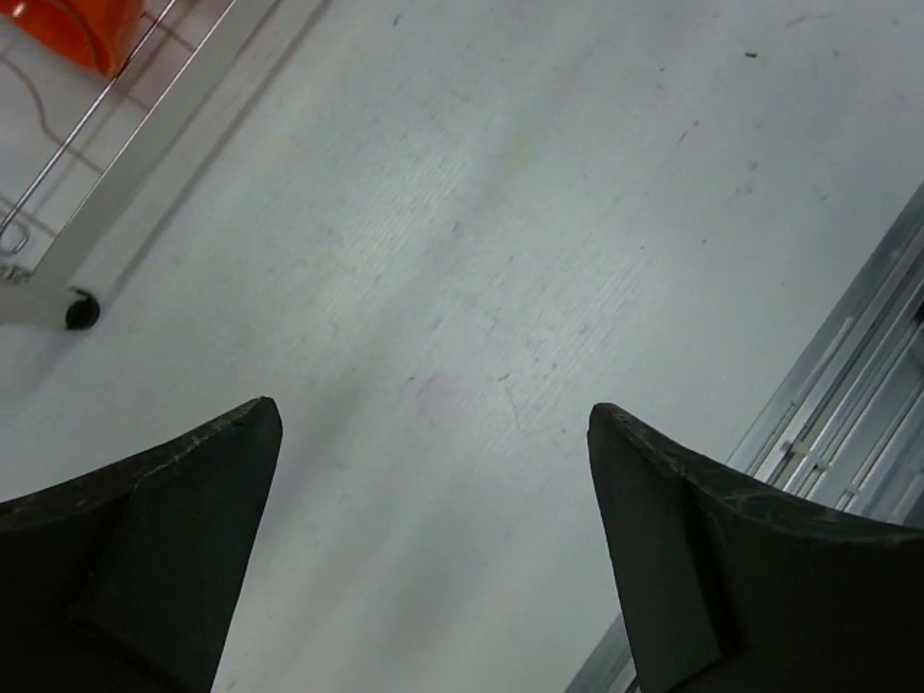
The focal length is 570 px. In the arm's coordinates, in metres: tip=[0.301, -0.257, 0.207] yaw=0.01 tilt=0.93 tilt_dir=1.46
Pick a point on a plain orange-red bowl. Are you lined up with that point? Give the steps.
Plain orange-red bowl: pixel (91, 32)
Going straight down, the gripper lands at: (393, 390)
Offset right in the image ~ -0.135 m
Offset up in the image ~ 0.156 m
Image right, in the arm's axes = (cos(yaw), sin(yaw)) = (cos(0.01), sin(0.01)) = (1.000, 0.010)
Image up, in the arm's axes = (-sin(yaw), cos(yaw)) = (-0.010, 1.000)
Move = offset right * image right + offset up * image up = -0.135 * (1.000, 0.010) + 0.156 * (-0.010, 1.000) = (-0.137, 0.155) m
Goal = tip + move = (0.301, -0.257) + (-0.137, 0.155) = (0.164, -0.102) m
Length of the move = sqrt((-0.137)**2 + 0.155**2) = 0.207 m
Lined up (within 0.02 m)? 0.207 >= 0.02, so no
